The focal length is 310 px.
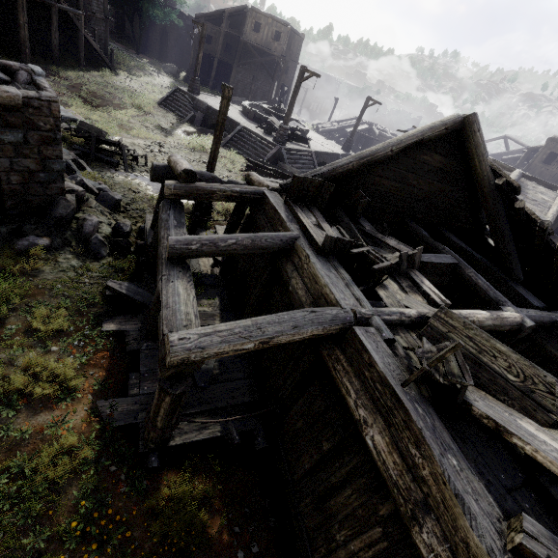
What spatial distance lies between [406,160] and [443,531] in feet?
27.3

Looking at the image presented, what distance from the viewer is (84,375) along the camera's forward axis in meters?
5.76

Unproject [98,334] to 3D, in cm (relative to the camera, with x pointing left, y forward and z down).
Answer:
(372, 652, 114)

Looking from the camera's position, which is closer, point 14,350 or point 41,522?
point 41,522

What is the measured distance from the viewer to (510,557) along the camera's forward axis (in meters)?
2.59

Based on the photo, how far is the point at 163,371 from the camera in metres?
4.08

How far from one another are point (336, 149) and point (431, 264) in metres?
23.6

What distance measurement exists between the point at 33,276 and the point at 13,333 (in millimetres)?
1863

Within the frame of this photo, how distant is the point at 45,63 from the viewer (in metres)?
23.3

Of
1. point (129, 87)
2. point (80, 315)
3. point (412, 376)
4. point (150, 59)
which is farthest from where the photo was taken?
point (150, 59)

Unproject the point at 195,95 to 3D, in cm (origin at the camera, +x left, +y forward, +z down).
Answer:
(684, 2540, -1514)

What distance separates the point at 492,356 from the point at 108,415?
6.08 metres

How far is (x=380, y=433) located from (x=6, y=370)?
5.98 meters

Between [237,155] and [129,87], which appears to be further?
[129,87]

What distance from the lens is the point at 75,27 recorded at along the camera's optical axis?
2611 cm

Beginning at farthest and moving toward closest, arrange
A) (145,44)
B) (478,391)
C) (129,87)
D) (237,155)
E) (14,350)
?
(145,44)
(129,87)
(237,155)
(14,350)
(478,391)

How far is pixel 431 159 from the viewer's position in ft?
28.9

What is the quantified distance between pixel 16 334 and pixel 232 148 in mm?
18669

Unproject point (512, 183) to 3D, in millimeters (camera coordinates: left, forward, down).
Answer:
(-5971, 7704, -2440)

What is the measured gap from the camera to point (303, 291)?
5.39 metres

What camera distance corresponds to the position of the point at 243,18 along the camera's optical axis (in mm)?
34674

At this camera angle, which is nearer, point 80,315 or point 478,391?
point 478,391

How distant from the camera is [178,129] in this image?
21277 millimetres
